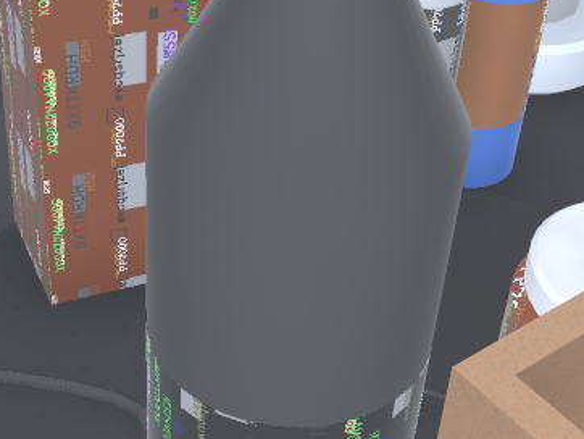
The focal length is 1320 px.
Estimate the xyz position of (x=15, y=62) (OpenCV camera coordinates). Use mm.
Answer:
(-117, -67, 579)

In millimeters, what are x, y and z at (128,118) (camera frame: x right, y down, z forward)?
(-70, -43, 578)

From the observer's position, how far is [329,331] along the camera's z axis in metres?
0.352

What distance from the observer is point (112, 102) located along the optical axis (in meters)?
0.570

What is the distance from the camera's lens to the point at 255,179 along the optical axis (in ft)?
1.069

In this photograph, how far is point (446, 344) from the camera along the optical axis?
2.013ft

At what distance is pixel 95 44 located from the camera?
54.9cm

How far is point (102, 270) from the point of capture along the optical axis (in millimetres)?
627

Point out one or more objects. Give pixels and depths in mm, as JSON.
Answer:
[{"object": "bottle", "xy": [294, 280], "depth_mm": 339}, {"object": "box", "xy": [95, 65], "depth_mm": 555}]

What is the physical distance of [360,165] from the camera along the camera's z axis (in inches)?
12.79

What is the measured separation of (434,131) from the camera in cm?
33.6
